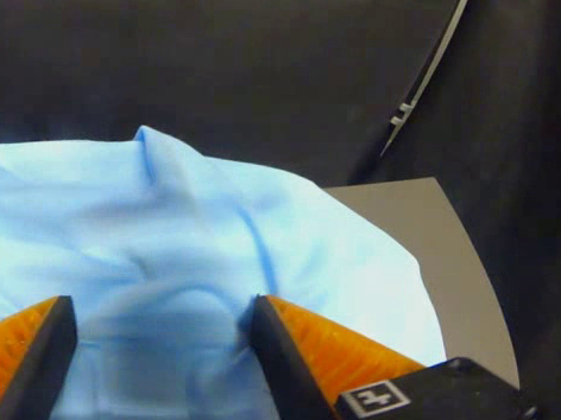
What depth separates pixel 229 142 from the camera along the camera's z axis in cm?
66.7

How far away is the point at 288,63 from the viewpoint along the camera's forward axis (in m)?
0.559

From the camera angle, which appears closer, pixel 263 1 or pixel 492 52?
pixel 263 1

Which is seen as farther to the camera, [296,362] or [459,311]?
[459,311]

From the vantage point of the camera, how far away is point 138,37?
1.433 ft

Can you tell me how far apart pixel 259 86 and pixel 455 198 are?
0.469 meters

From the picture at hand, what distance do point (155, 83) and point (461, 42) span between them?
0.541 meters

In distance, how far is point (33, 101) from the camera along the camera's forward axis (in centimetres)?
45.8

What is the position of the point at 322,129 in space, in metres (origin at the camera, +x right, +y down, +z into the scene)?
(0.084, -0.168, 0.720)

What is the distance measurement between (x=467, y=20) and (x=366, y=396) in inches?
27.46

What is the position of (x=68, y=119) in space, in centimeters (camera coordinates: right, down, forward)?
(-31.6, -15.3, 50.7)

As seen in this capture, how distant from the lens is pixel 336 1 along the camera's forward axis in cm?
48.5

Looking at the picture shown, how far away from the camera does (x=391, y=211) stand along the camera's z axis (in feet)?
0.777

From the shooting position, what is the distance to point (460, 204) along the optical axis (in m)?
0.735

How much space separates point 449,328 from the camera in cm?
19.9

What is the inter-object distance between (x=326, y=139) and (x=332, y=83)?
150 mm

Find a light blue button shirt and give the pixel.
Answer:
(123, 241)

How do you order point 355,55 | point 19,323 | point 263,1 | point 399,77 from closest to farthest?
point 19,323, point 263,1, point 355,55, point 399,77
